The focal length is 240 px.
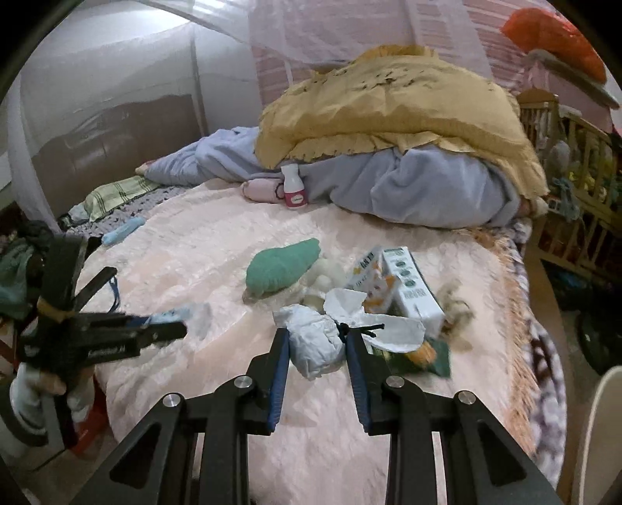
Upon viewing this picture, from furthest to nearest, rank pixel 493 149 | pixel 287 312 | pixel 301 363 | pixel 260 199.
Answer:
pixel 260 199, pixel 493 149, pixel 287 312, pixel 301 363

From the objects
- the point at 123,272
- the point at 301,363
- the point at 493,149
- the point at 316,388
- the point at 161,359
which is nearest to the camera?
the point at 301,363

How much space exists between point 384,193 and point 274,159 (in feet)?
1.101

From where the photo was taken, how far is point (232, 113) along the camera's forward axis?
1588 mm

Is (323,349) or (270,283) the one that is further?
(270,283)

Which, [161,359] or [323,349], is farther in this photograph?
[161,359]

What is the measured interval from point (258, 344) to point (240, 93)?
1.990 meters

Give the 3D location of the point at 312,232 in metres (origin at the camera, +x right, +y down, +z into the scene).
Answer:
(0.000, -0.081, 0.448)

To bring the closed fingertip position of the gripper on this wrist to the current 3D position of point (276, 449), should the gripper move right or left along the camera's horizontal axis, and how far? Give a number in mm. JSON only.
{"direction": "left", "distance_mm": 30}

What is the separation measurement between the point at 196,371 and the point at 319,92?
2.012ft

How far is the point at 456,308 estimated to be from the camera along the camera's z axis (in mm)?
196

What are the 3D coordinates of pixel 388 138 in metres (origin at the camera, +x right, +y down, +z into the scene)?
(0.142, -0.257, 0.379)

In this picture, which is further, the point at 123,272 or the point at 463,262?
the point at 123,272

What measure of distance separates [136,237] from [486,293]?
832 millimetres

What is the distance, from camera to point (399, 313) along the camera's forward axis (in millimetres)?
213

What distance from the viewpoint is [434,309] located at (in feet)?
0.643

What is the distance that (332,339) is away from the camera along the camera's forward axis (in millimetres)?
117

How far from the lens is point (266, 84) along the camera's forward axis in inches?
51.67

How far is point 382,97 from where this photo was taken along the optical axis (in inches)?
13.75

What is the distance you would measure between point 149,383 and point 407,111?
556mm

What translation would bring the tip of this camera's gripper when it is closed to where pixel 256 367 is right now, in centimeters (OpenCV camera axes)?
(-2.3, -0.1, -4.3)

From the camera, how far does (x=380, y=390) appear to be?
7.2 centimetres

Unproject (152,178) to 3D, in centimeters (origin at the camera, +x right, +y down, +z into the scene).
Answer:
(-93.0, -56.4, 108.5)

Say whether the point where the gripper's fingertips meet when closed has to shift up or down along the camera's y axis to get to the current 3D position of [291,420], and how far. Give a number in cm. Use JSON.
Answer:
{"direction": "down", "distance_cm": 8.5}

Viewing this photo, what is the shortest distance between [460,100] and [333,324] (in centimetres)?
45.6

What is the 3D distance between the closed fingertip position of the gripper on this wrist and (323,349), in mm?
17

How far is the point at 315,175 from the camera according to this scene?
49.5cm
